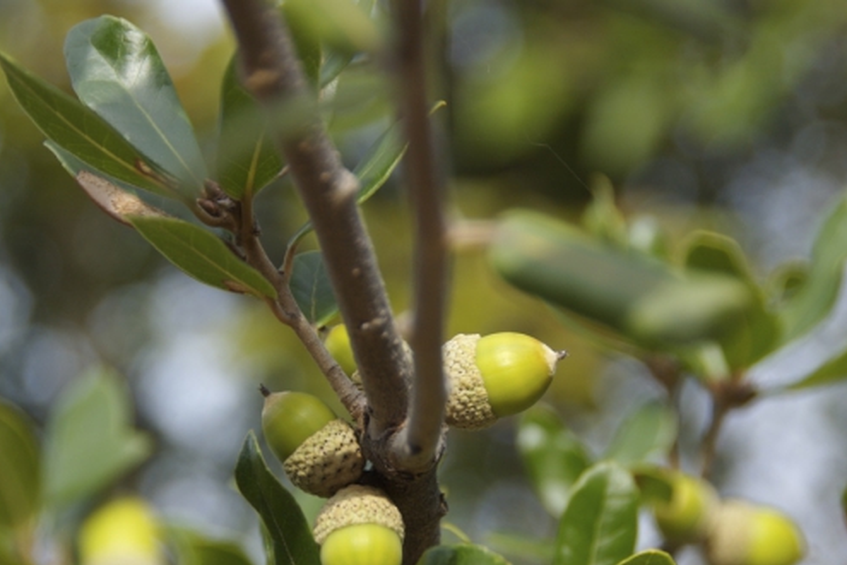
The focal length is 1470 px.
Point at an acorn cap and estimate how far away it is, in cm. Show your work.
Location: (356, 512)
Edge pixels: (317, 517), (397, 509)
Apparent span = √((397 - 317)² + (517 - 509)²) = 80 px
Actual span ≈ 1.3 cm
Distance from the camera = focal length · actual span / apparent span = 1470 · 1.3 / 80 = 23.9 cm
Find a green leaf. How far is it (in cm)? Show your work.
Location: (615, 283)
Edge pixels: (495, 242), (731, 324)
Apparent span = √((731 - 495)² + (324 - 242)²) = 250 px
Actual span ≈ 2.8 cm
Distance from the camera = focal length · actual span / apparent span = 1470 · 2.8 / 250 = 16.5 cm
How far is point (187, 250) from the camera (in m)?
0.236
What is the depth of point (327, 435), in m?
0.255
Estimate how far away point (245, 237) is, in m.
0.253
